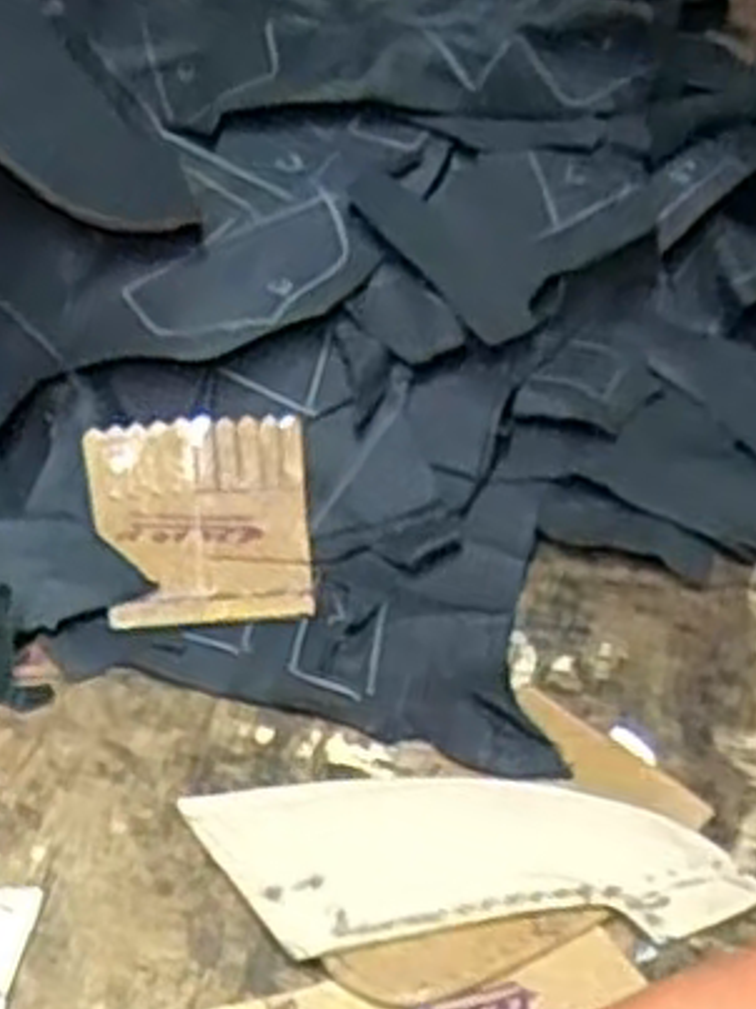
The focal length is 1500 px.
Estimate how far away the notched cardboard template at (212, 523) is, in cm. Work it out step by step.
Endpoints: (92, 523), (309, 523)
Real span ≈ 8.5 cm
Span in the image = 309 − 92 = 217 px
Distance from the camera = focal length × real span ÷ span in the image = 1500 × 8.5 ÷ 217 = 58.8 cm
